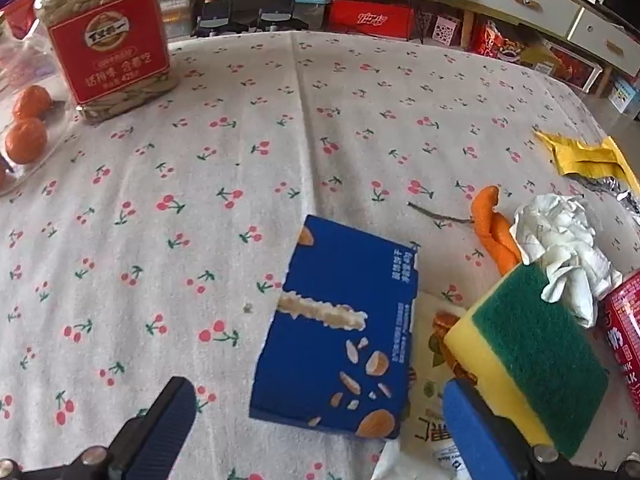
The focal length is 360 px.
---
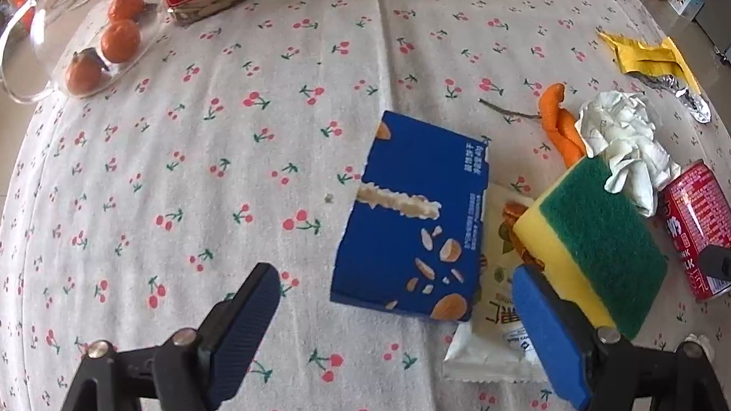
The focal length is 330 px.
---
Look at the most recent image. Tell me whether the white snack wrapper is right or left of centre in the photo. right
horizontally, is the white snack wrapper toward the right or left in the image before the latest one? right
